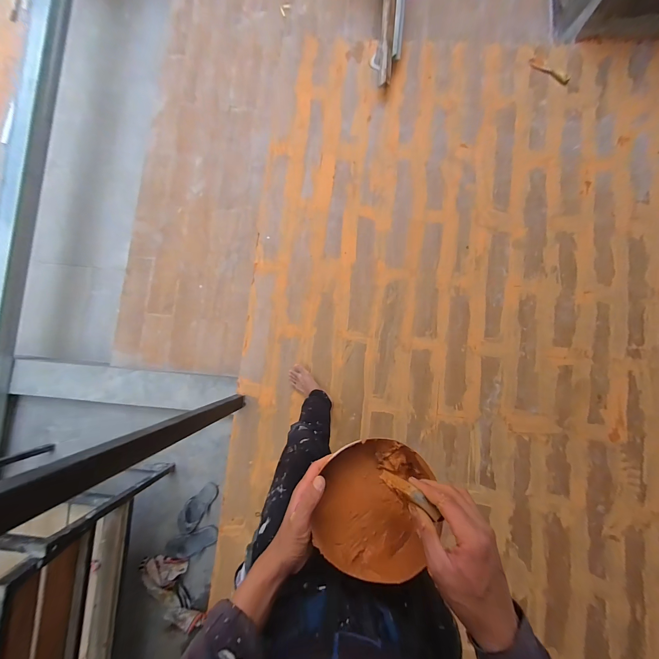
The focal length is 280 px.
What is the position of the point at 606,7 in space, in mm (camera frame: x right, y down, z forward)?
(1233, -1434, 1259)

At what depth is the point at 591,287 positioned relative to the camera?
125.6 centimetres

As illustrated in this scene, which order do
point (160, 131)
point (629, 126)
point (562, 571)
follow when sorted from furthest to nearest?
point (160, 131), point (629, 126), point (562, 571)

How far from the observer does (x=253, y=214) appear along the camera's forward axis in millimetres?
1553

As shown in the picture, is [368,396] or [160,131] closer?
[368,396]

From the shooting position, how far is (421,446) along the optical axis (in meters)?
1.230

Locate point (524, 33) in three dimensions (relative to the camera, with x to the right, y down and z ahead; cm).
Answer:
(102.8, -156.6, 149.4)

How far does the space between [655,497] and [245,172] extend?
2.460 m

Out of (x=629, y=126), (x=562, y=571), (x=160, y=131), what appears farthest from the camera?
(x=160, y=131)

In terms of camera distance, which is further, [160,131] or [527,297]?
[160,131]

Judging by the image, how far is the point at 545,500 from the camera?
1.199m

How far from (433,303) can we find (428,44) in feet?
4.327

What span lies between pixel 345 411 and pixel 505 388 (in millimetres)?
704

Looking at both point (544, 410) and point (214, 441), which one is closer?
point (544, 410)

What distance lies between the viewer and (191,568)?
1349 mm

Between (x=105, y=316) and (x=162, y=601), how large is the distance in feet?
5.171

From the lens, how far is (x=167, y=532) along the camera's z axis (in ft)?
4.584

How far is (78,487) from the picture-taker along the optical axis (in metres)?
0.481

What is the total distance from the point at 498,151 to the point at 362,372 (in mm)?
1235

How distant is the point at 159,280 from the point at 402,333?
133.6cm

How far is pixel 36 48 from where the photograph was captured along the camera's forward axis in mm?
1480

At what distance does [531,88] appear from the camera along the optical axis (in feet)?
4.496

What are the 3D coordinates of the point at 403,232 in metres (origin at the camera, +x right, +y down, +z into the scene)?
(0.349, -0.457, 1.326)
